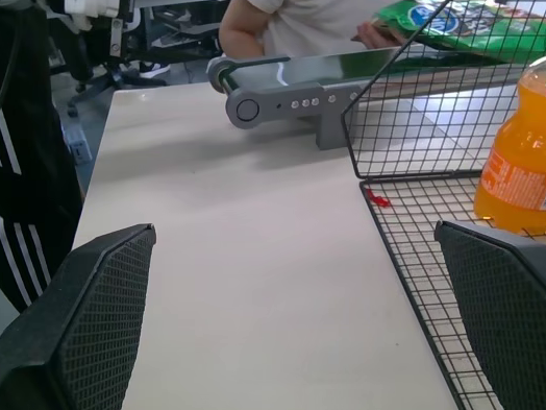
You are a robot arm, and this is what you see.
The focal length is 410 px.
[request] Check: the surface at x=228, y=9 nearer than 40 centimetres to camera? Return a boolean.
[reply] False
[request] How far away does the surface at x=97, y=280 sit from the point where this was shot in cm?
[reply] 7 centimetres
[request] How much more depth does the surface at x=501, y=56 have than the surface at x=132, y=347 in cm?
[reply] 39 centimetres
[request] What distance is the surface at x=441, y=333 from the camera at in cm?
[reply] 25 centimetres
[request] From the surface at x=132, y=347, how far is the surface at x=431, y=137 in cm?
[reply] 44 centimetres
